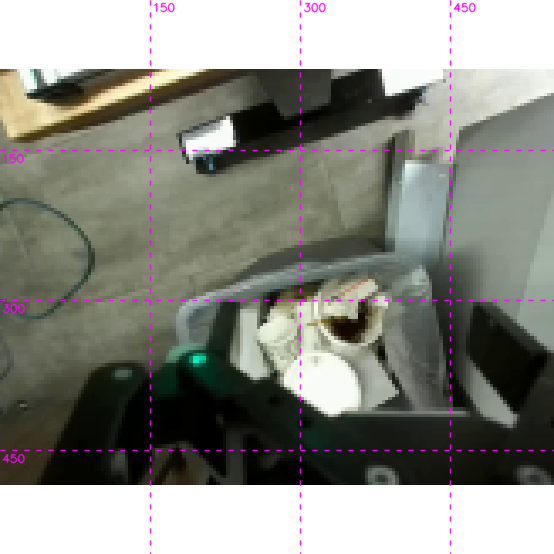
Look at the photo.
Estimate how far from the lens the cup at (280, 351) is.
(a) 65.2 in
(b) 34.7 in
(b) 34.7 in

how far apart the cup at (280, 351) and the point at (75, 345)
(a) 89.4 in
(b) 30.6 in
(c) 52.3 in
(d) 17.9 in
(b) 30.6 in

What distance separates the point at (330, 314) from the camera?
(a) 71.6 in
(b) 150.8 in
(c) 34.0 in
(c) 34.0 in

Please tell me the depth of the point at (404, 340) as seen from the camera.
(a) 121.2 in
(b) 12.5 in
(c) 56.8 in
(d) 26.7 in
(d) 26.7 in

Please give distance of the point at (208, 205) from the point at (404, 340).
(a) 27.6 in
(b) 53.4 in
(a) 27.6 in

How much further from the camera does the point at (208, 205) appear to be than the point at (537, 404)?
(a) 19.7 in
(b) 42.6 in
(b) 42.6 in

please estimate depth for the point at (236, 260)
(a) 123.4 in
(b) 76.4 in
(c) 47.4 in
(c) 47.4 in

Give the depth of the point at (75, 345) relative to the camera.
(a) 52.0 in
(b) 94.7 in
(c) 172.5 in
(a) 52.0 in

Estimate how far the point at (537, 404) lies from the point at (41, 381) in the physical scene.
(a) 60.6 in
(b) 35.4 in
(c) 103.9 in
(a) 60.6 in

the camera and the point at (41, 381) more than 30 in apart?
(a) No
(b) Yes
(b) Yes

